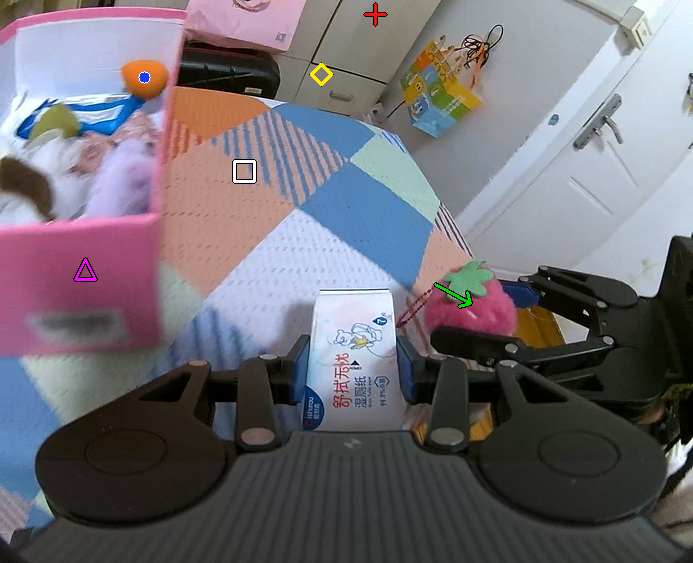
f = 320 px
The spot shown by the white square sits 10.5 in from the camera.
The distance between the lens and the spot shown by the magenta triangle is 3.2 in.
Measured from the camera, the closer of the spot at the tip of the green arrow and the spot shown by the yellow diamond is the spot at the tip of the green arrow.
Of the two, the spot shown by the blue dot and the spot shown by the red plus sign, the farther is the spot shown by the red plus sign.
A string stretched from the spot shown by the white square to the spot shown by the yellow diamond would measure 37.7 in.
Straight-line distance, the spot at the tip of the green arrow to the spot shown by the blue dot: 12.9 in.
